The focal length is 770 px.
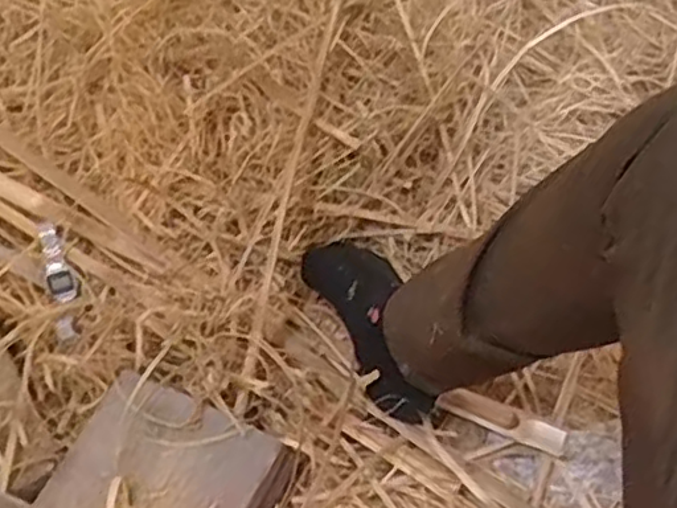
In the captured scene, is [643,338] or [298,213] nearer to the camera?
[643,338]

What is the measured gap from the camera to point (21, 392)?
2.455 feet

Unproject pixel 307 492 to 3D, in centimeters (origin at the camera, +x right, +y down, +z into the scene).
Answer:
(-2.9, 22.1, 70.8)

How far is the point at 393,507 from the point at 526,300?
25.1 cm

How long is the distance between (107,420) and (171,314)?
0.112 m

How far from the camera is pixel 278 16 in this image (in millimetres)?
918

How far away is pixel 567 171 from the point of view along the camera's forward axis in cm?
54.1

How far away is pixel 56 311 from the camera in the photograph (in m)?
0.782

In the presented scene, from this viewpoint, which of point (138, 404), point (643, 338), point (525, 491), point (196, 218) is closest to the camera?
point (643, 338)

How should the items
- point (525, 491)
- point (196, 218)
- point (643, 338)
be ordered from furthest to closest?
point (196, 218) → point (525, 491) → point (643, 338)

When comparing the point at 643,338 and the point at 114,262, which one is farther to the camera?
the point at 114,262

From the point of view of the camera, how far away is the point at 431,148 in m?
0.911

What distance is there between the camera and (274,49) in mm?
880

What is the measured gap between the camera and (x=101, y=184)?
86.6cm

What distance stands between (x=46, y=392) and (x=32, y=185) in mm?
247

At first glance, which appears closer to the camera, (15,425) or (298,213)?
(15,425)

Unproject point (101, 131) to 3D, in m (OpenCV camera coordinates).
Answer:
(-0.268, -0.138, 0.862)

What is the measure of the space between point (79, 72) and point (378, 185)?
14.27 inches

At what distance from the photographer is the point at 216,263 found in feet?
2.756

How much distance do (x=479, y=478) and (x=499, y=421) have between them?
0.073 m

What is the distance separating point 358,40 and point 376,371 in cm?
41.1

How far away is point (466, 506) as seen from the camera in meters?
0.739

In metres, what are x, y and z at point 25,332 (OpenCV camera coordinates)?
(-0.321, 0.081, 0.784)
